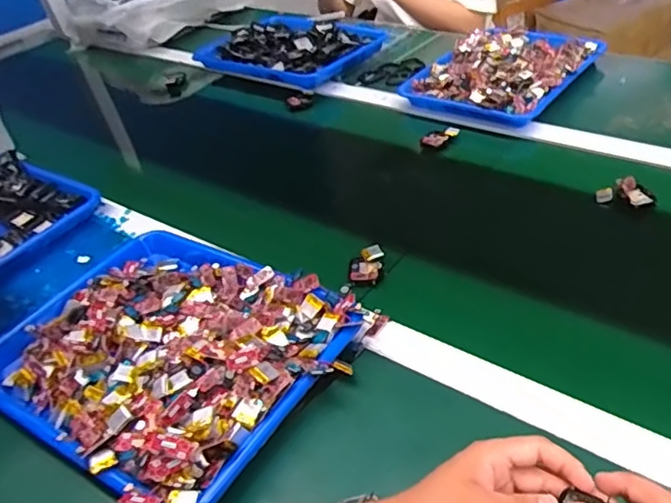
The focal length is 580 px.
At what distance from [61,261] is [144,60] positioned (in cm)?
78.9

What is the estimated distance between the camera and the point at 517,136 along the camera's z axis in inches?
32.28

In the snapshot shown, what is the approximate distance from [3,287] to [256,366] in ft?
1.336

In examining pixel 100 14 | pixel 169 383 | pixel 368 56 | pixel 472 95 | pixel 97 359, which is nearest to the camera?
pixel 169 383

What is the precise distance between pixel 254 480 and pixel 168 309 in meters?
0.213

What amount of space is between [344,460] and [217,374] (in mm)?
130

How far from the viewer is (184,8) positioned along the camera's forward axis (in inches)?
52.45

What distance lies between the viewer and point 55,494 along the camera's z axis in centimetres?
60.2

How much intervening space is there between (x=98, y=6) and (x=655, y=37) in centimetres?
196.1

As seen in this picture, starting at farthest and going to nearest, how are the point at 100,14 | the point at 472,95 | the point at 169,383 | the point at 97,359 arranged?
the point at 100,14 → the point at 472,95 → the point at 97,359 → the point at 169,383

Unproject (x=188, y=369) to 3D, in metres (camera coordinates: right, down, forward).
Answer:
(-0.123, 0.102, 0.520)

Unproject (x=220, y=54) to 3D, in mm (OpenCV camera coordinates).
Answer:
(-211, -376, 1170)

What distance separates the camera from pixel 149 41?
1292 millimetres

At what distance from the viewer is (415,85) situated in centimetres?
93.0

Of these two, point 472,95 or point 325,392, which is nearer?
point 325,392

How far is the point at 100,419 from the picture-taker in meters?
0.517

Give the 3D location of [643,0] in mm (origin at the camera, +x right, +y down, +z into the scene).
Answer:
(1169, -957, 2070)

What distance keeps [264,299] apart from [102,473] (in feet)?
0.659

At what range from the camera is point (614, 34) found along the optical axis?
7.018 feet

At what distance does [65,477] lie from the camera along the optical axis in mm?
609

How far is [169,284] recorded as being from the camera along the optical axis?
651mm

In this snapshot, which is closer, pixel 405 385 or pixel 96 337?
pixel 405 385

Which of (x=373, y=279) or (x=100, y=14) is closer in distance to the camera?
(x=373, y=279)
